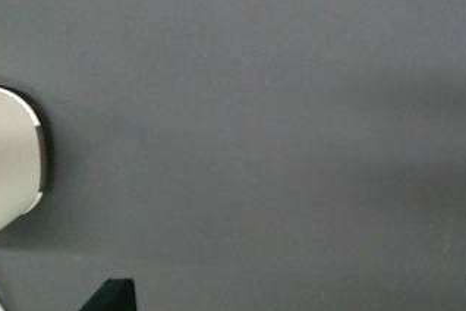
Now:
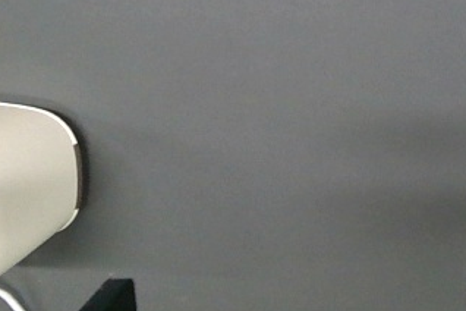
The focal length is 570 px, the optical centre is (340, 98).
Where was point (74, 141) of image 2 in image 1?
[36, 122]
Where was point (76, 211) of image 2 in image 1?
[40, 195]
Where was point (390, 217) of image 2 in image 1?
[366, 210]
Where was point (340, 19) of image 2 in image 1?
[318, 1]
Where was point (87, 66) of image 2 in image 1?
[50, 43]
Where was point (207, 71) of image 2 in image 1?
[176, 52]
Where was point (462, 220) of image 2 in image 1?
[441, 215]
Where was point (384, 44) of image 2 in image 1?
[364, 29]
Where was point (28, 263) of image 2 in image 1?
out of view
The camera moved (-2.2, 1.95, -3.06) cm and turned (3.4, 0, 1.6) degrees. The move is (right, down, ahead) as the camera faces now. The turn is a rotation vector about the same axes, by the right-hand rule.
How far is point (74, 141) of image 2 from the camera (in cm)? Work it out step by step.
In image 1: (36, 122)
Lens distortion: small
Corrected for the turn = (36, 122) rotated by (-3.4, 0, -1.6) degrees = (36, 165)
Parallax in x = 36 − 74 = -38 px
Pixels from centre = 36 − 340 = -304 px
Depth = (focal length × move right − pixels from centre × move ahead) ÷ parallax = (570 × (-2.2) − (-304) × (-3.06)) ÷ (-38) = (-1254 − 930.24) ÷ (-38) = -2184.24 ÷ (-38) = 57.5 cm
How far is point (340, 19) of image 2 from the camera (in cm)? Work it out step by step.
In image 1: (318, 1)
Lens distortion: small
Corrected for the turn = (318, 1) rotated by (-3.4, 0, -1.6) degrees = (316, 36)
Parallax in x = 316 − 340 = -24 px
Pixels from centre = 316 − 340 = -24 px
Depth = (focal length × move right − pixels from centre × move ahead) ÷ parallax = (570 × (-2.2) − (-24) × (-3.06)) ÷ (-24) = (-1254 − 73.44) ÷ (-24) = -1327.44 ÷ (-24) = 55.3 cm
